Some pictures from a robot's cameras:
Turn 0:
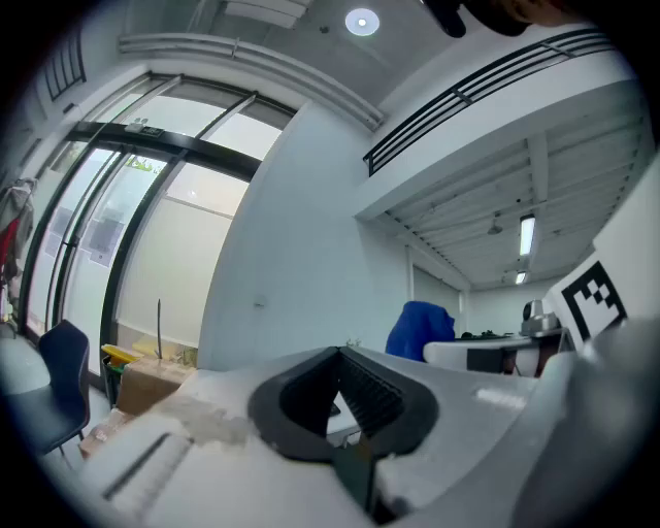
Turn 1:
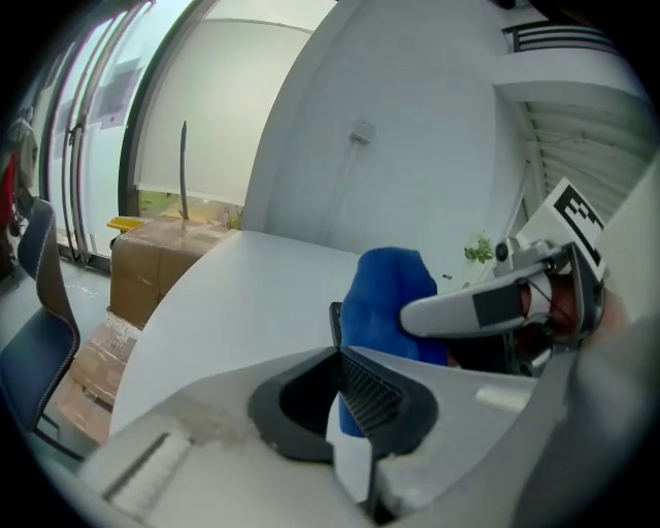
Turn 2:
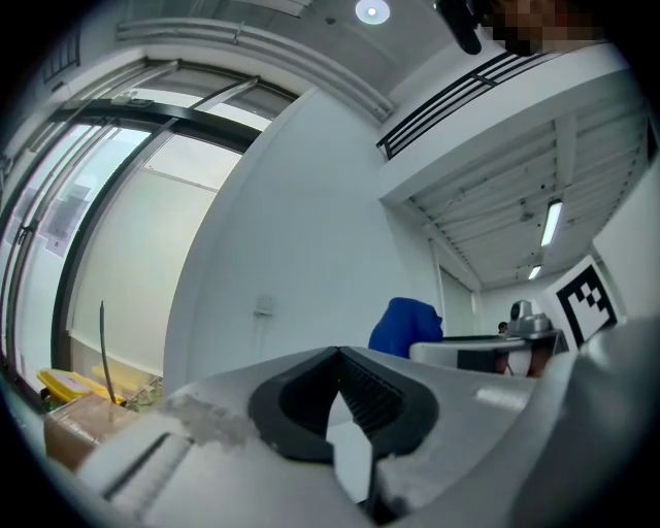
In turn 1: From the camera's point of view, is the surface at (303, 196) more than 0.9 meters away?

no

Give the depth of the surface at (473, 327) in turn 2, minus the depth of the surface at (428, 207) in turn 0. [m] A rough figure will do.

1.5 meters

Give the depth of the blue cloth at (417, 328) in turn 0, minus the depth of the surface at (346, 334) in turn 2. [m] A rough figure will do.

-0.7 meters

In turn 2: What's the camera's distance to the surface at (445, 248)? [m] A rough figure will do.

2.2 meters

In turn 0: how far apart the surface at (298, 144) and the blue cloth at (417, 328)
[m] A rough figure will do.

2.2 meters

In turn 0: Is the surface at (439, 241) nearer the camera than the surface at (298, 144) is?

no

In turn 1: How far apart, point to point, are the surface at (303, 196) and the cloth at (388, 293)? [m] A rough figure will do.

0.6 meters

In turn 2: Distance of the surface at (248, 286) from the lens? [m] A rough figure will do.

0.6 meters

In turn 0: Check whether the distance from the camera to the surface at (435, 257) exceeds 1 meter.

yes

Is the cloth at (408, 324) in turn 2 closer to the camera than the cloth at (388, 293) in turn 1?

no

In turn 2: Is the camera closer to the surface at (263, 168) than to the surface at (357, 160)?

yes

